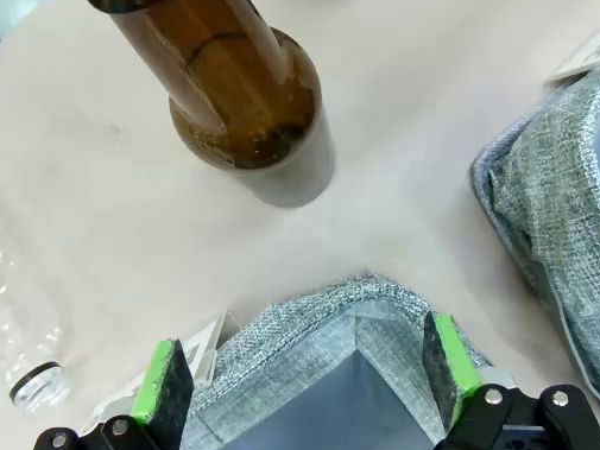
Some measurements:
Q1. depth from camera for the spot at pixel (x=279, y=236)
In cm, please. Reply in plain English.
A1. Depth: 24.8 centimeters.

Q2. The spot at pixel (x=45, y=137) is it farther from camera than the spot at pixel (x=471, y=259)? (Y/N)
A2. Y

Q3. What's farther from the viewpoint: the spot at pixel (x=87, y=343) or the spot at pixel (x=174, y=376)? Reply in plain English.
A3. The spot at pixel (x=87, y=343), by depth.

